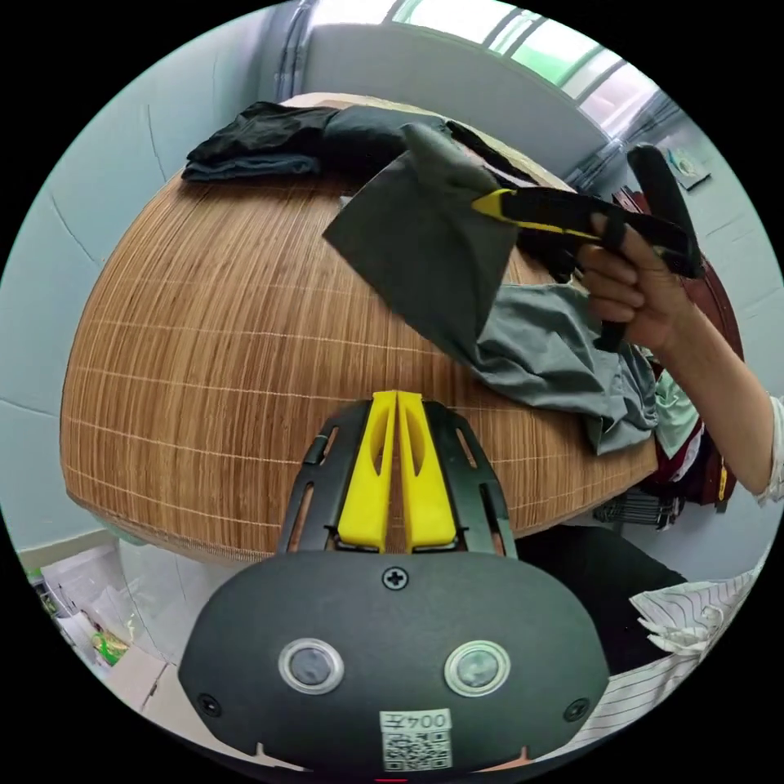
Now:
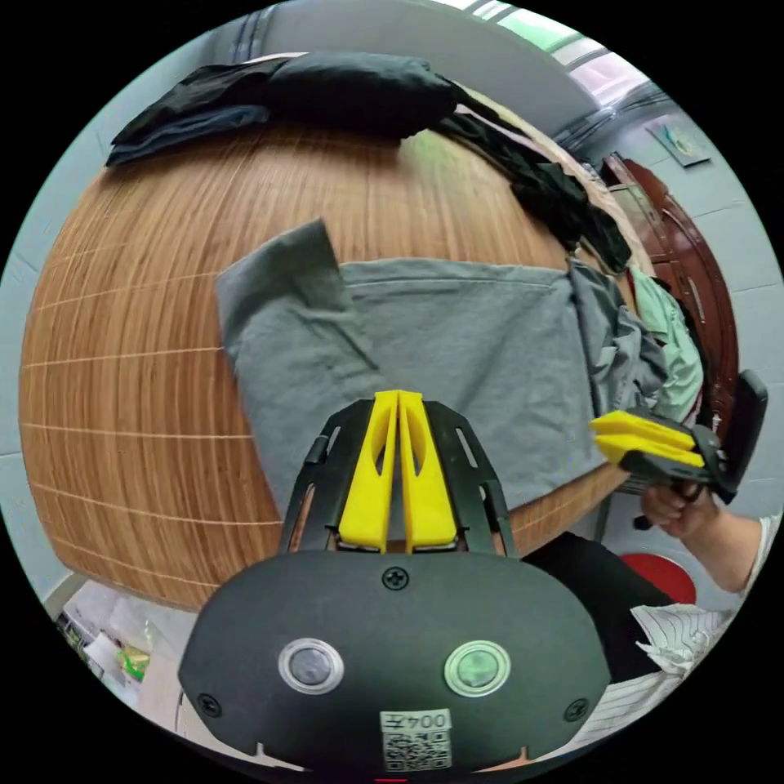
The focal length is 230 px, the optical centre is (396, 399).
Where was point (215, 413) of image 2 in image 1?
[273, 377]
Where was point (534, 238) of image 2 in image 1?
[524, 270]
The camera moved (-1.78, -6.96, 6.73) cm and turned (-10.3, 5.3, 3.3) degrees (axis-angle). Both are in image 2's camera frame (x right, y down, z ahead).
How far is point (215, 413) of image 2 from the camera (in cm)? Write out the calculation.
In image 1: (273, 377)
Lens distortion: too large to triangulate
Depth ≈ 15.1 cm
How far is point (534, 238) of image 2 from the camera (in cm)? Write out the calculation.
In image 1: (524, 270)
Lens distortion: too large to triangulate
Depth ≈ 30.8 cm
